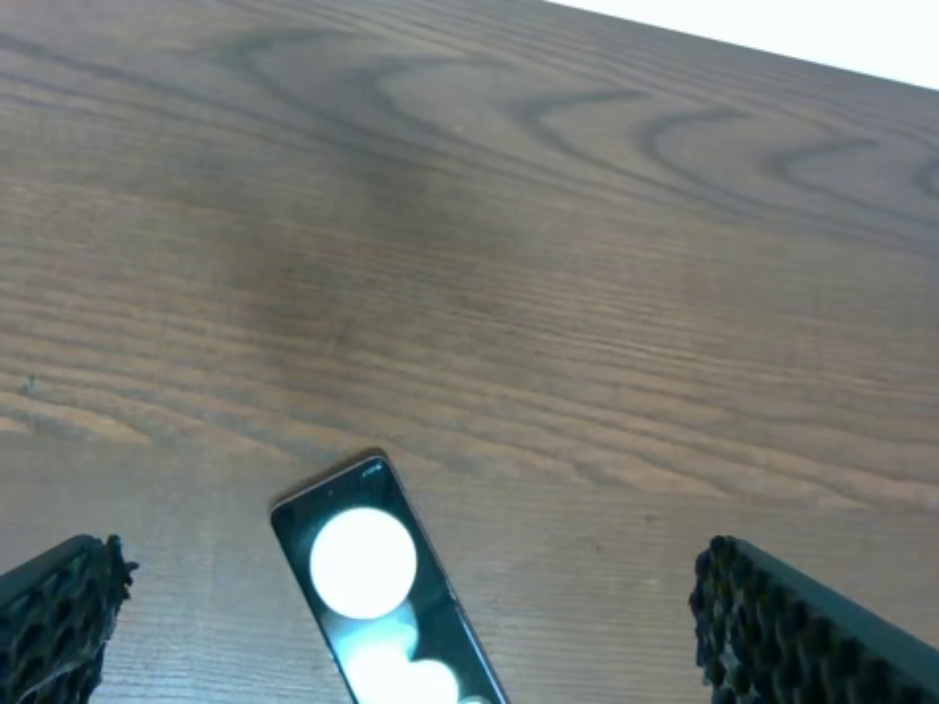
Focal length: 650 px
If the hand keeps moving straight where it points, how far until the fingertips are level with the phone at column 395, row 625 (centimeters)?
16.6
